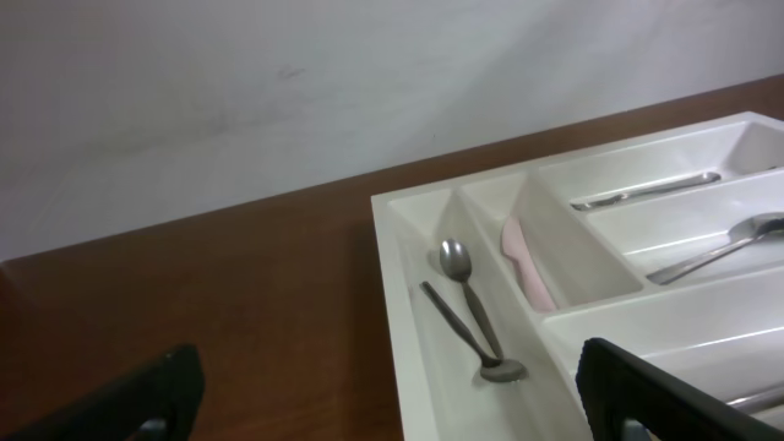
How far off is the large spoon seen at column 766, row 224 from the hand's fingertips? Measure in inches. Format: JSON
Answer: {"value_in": 16.1}
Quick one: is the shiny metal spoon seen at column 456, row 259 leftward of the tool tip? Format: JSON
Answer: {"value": false}
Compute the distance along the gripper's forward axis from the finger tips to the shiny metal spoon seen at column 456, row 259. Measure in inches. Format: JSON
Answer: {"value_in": 9.8}
